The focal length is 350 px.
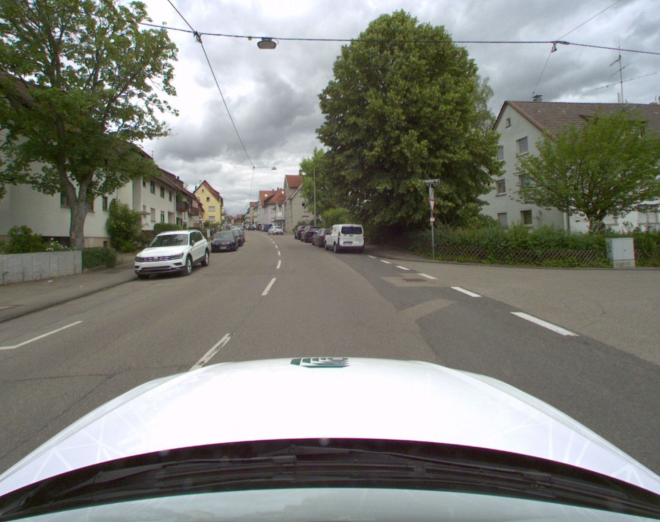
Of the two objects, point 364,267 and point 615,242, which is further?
point 615,242

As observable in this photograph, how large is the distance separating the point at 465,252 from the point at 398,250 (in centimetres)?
510

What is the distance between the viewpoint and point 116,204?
85.0 ft

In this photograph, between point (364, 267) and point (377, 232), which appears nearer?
point (364, 267)

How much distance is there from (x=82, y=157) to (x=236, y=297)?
1020cm

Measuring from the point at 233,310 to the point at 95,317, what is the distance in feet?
9.61

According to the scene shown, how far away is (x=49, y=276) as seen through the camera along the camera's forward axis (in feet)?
40.7

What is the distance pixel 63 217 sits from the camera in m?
18.8

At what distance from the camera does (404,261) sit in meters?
18.4

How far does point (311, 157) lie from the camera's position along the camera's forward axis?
2335 inches

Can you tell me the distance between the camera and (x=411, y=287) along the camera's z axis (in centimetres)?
946

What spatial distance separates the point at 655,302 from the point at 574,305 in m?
2.05

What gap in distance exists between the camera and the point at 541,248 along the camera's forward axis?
1709 centimetres

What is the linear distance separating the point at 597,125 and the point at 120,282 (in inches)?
937

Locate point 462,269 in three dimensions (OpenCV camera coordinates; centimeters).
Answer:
(521, 29, 1430)

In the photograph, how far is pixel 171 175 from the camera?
45.6 m

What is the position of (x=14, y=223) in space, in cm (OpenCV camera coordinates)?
(-1402, -162, 1495)

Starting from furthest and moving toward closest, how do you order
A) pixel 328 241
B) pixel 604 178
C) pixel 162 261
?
pixel 328 241
pixel 604 178
pixel 162 261

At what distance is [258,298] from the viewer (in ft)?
25.7

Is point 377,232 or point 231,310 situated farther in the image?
point 377,232

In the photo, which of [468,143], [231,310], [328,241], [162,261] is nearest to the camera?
[231,310]

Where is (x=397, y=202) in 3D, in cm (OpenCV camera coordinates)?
(396, -344, 2077)

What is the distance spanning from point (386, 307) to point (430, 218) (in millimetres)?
12897
